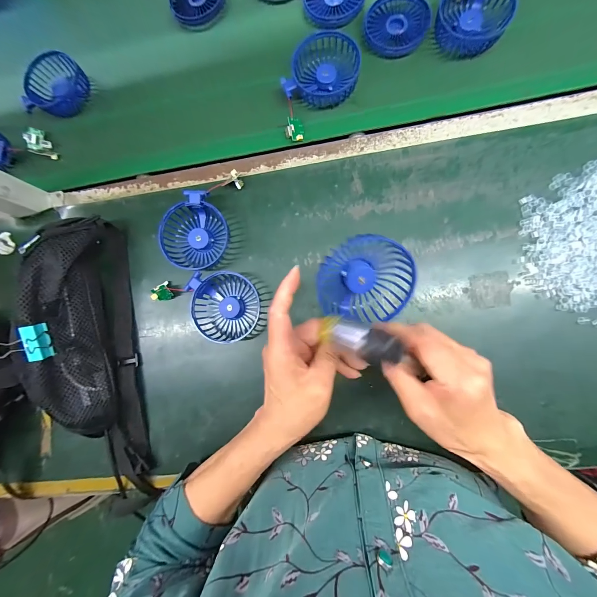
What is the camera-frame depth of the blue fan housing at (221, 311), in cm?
35.2
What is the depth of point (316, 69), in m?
0.346
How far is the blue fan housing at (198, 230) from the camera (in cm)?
35.9
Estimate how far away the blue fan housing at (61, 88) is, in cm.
41.3
